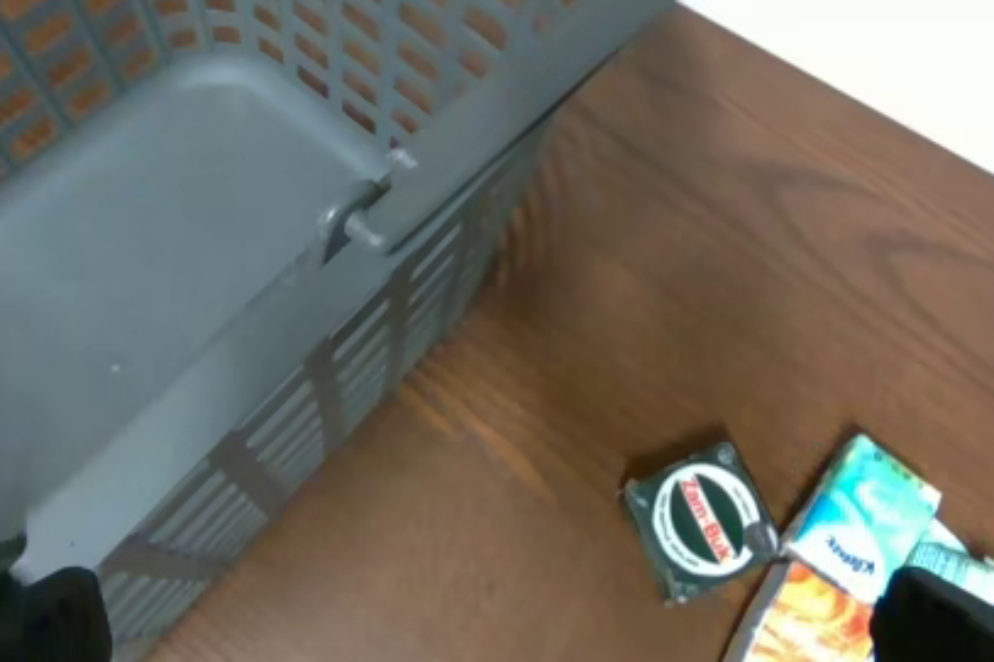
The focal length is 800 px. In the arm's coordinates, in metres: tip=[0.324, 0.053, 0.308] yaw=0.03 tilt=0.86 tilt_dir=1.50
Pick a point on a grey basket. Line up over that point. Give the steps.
Grey basket: at (216, 91)
Going straight down, the gripper lands at: (406, 659)
Offset right in the image ≈ -0.127 m
Offset up in the image ≈ 0.309 m
Image right, in the arm's axes = (cos(yaw), sin(yaw)) = (cos(0.03), sin(0.03)) = (1.000, 0.030)
Image up, in the arm's axes = (-sin(yaw), cos(yaw)) = (-0.030, 1.000)
Move = offset right × image right + offset up × image up = -0.127 × (1.000, 0.030) + 0.309 × (-0.030, 1.000) = (-0.136, 0.305) m
Goal = tip + move = (0.324, 0.053) + (-0.136, 0.305) = (0.188, 0.358) m
Length of the move = √((-0.136)² + 0.305²) = 0.334 m
Already lined up (within 0.02 m)? 0.334 ≥ 0.02, so no
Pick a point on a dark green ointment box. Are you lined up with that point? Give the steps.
Dark green ointment box: at (699, 509)
Going straight down, the gripper lands at: (406, 659)
Offset right in the image ≈ 0.144 m
Offset up in the image ≈ 0.071 m
Image right, in the arm's axes = (cos(yaw), sin(yaw)) = (cos(0.03), sin(0.03)) = (1.000, 0.030)
Image up, in the arm's axes = (-sin(yaw), cos(yaw)) = (-0.030, 1.000)
Move = offset right × image right + offset up × image up = 0.144 × (1.000, 0.030) + 0.071 × (-0.030, 1.000) = (0.142, 0.075) m
Goal = tip + move = (0.324, 0.053) + (0.142, 0.075) = (0.466, 0.128) m
Length of the move = √(0.142² + 0.075²) = 0.161 m
Lined up (within 0.02 m)? 0.161 ≥ 0.02, so no
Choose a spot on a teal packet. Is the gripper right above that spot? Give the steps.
Teal packet: at (856, 531)
Going straight down, the gripper lands at: (406, 659)
Offset right in the image ≈ 0.222 m
Offset up in the image ≈ 0.059 m
Image right, in the arm's axes = (cos(yaw), sin(yaw)) = (cos(0.03), sin(0.03)) = (1.000, 0.030)
Image up, in the arm's axes = (-sin(yaw), cos(yaw)) = (-0.030, 1.000)
Move = offset right × image right + offset up × image up = 0.222 × (1.000, 0.030) + 0.059 × (-0.030, 1.000) = (0.220, 0.066) m
Goal = tip + move = (0.324, 0.053) + (0.220, 0.066) = (0.544, 0.119) m
Length of the move = √(0.220² + 0.066²) = 0.230 m
Lined up (within 0.02 m)? 0.230 ≥ 0.02, so no
